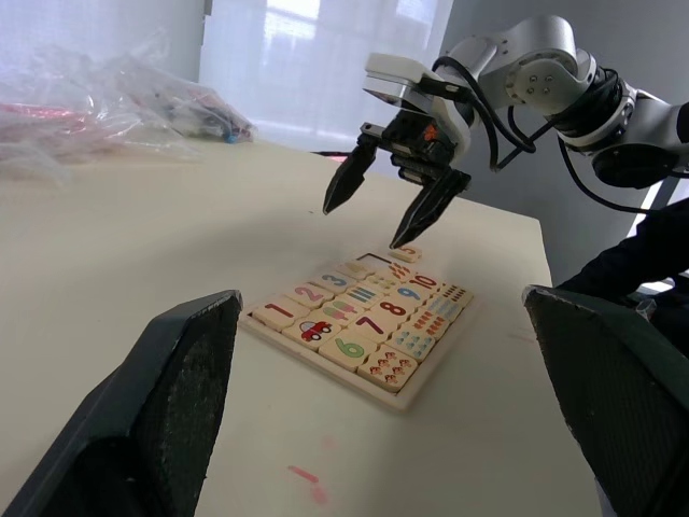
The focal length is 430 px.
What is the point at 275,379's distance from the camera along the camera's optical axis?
235 millimetres

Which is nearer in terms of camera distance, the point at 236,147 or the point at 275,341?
the point at 275,341

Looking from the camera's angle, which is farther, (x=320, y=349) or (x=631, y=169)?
(x=631, y=169)

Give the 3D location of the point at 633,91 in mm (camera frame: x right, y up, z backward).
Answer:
(272, 157, -393)

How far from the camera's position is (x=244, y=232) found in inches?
16.49

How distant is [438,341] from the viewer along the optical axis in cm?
30.8

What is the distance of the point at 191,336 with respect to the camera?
72 mm

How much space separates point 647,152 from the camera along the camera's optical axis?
0.390 meters

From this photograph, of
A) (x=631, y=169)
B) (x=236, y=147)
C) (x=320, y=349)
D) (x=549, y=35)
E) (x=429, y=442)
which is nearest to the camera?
(x=429, y=442)

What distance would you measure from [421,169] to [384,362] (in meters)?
0.176

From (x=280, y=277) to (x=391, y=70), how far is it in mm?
177

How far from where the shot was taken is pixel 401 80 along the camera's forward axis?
0.289 meters

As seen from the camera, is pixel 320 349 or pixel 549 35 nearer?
pixel 320 349

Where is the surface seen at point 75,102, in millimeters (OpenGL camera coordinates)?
(-319, 184, -498)

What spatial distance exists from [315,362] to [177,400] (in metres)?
0.195

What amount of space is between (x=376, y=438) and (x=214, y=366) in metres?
0.152

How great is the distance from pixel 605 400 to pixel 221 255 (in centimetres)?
32.6

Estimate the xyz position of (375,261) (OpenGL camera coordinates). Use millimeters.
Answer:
(31, -3, -425)

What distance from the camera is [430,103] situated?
0.307 metres

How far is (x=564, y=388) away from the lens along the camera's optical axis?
0.271ft

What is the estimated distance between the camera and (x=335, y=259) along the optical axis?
0.406m

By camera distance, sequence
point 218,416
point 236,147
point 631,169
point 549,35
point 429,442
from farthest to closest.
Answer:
point 236,147
point 631,169
point 549,35
point 429,442
point 218,416

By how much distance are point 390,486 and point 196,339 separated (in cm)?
15.1
